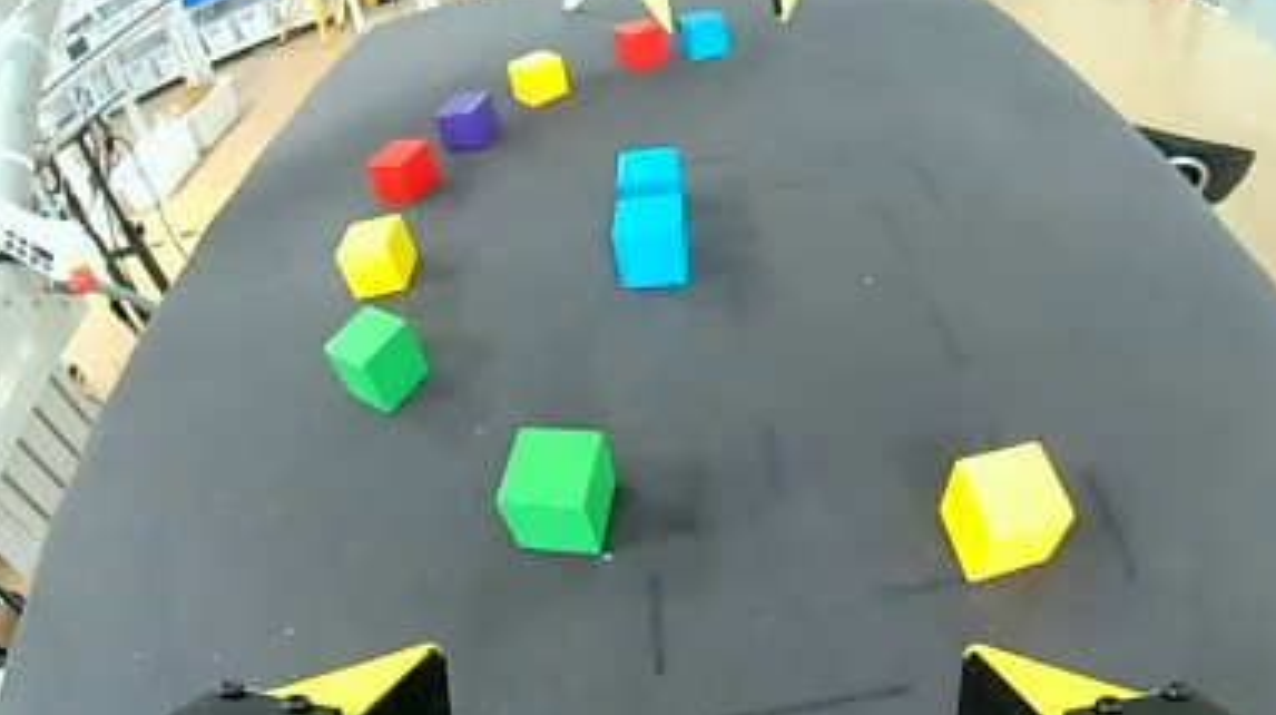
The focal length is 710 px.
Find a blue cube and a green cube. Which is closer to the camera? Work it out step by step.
Blue cube: at (653, 252), depth ≈ 30.6 cm
Green cube: at (556, 486), depth ≈ 21.5 cm
Depths: 21.5 < 30.6
Answer: green cube
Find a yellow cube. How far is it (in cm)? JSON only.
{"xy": [1000, 509], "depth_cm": 19.9}
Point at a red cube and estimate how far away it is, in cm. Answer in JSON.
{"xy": [409, 175], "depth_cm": 38.0}
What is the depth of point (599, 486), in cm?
22.7
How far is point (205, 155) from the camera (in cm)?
246.0
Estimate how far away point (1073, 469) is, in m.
0.240
